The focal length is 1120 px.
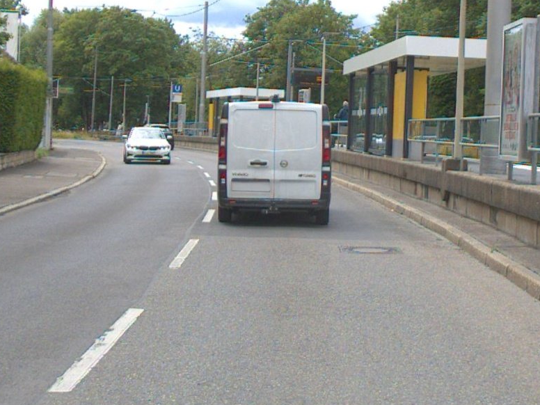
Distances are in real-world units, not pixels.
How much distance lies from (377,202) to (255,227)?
7.41m

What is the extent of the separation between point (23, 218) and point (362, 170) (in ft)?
49.9

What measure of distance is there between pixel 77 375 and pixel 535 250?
7.59 metres

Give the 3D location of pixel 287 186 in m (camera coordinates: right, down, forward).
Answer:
(0.27, -0.24, 17.53)

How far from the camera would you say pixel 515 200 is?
14.7 meters

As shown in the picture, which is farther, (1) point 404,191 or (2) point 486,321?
(1) point 404,191

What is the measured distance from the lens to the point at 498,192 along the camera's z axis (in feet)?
51.8

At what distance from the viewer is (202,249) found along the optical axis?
14.3 m

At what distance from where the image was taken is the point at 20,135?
109 feet

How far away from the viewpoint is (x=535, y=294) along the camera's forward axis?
10.9 meters

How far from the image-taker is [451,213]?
19.2 meters

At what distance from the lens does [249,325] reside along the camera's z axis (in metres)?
8.88

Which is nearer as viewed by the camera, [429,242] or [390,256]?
[390,256]

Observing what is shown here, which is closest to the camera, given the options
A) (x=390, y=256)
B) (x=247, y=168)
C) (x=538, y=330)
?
(x=538, y=330)

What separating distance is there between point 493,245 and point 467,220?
3684 millimetres

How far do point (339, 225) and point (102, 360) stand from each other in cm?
1111

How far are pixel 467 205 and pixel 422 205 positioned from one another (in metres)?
2.52

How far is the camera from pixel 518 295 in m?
10.7

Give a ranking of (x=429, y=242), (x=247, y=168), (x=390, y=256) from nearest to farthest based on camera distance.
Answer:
(x=390, y=256), (x=429, y=242), (x=247, y=168)

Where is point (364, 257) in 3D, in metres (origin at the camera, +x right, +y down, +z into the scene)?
(1.15, 0.63, 13.74)

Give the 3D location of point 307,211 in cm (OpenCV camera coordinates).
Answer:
(59, 12, 1755)

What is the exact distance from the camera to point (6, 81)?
32.7m
